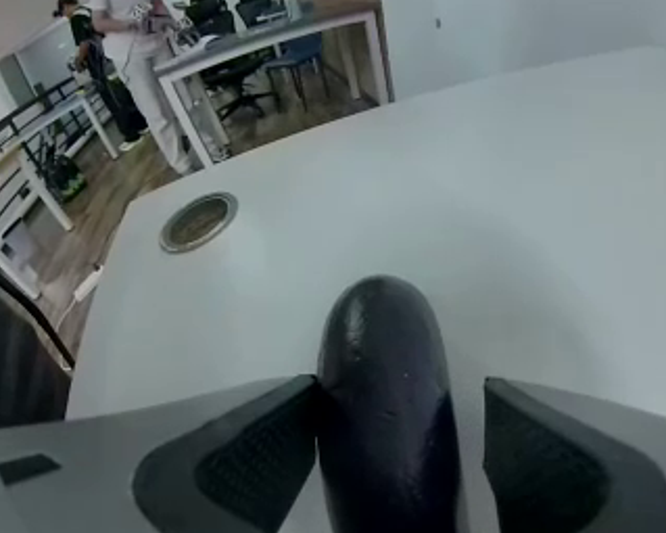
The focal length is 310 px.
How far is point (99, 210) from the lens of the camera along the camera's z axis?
2.574 metres

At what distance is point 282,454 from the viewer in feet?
0.311

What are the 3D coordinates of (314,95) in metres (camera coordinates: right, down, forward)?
(-0.247, -1.809, 3.076)

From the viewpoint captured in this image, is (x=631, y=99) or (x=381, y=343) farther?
(x=631, y=99)

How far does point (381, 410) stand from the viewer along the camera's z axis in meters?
0.096

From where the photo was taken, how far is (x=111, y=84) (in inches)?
119.10

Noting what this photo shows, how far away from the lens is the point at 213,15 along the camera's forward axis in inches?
110.73

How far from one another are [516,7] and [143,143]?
426.7 cm

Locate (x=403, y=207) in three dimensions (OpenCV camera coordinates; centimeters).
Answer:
(4.5, -3.8, 19.6)

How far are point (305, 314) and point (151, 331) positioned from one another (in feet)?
0.333

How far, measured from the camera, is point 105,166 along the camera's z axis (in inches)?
136.71

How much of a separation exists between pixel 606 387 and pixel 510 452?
5.9 cm

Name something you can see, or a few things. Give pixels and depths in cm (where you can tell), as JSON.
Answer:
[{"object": "white table", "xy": [619, 239], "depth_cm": 13.2}, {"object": "round cable grommet", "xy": [197, 222]}, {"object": "dark purple eggplant", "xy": [393, 469], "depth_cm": 8.7}]

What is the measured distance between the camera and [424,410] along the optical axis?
0.095 m

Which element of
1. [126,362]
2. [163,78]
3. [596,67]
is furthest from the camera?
[163,78]

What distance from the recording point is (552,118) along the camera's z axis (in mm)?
221

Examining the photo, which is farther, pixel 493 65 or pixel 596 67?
pixel 493 65

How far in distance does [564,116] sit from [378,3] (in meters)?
1.868
